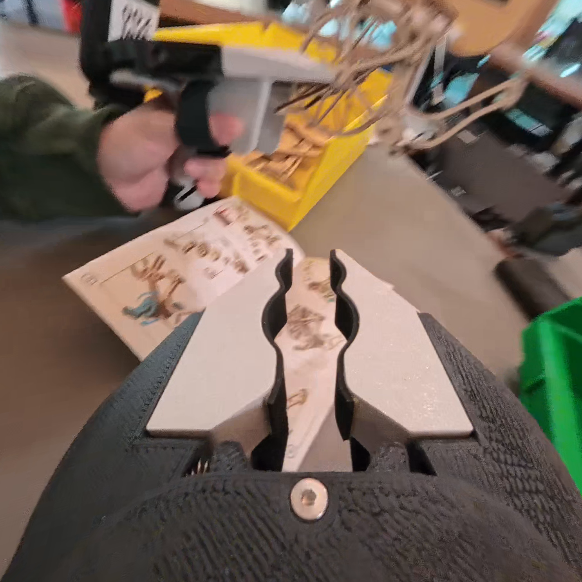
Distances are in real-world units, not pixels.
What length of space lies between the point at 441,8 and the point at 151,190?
21.9 centimetres

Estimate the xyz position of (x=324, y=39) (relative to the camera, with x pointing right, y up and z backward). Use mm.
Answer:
(69, 507, -613)

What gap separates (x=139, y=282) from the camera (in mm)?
196

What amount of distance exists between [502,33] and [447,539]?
0.594 metres

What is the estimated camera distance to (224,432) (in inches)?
2.63

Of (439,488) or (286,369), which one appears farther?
(286,369)

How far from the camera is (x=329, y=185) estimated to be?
37.2 cm

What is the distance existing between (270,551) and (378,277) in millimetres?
281

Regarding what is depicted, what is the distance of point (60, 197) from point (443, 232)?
0.389 meters

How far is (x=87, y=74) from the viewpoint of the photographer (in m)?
0.235

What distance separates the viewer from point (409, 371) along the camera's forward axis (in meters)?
0.076

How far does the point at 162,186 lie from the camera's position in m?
0.257

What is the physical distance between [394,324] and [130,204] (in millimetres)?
230

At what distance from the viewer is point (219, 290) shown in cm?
22.9

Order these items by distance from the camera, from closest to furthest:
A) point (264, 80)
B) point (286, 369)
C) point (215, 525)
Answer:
1. point (215, 525)
2. point (264, 80)
3. point (286, 369)

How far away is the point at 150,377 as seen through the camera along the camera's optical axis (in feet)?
0.258

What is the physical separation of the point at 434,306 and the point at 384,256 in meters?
0.072

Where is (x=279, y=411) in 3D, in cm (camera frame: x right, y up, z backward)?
(-0.2, -2.9, -7.8)

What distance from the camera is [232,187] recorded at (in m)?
0.287

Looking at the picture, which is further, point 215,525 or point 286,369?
point 286,369

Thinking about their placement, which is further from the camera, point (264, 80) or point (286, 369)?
point (286, 369)

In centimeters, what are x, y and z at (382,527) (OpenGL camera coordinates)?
(1.4, -3.5, -4.7)

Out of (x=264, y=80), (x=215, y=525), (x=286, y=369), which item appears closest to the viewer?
(x=215, y=525)
